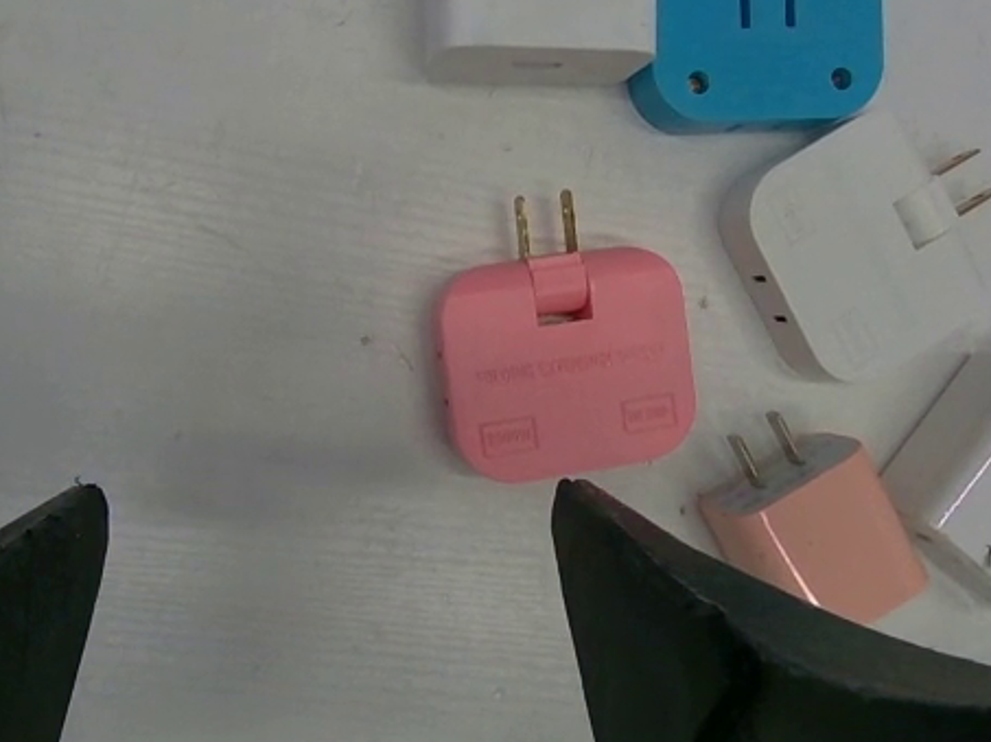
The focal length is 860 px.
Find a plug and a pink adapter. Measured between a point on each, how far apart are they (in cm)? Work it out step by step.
Plug: at (806, 522), depth ≈ 21.4 cm
Pink adapter: at (563, 346), depth ≈ 21.6 cm
Difference across the image ≈ 7.6 cm
Depth difference = 21.6 - 21.4 = 0.2 cm
Total distance = √(difference across the image² + depth difference²) = √(7.6² + 0.2²) = 7.6 cm
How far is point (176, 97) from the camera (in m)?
0.220
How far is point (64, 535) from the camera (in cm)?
12.6
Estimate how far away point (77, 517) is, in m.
0.132
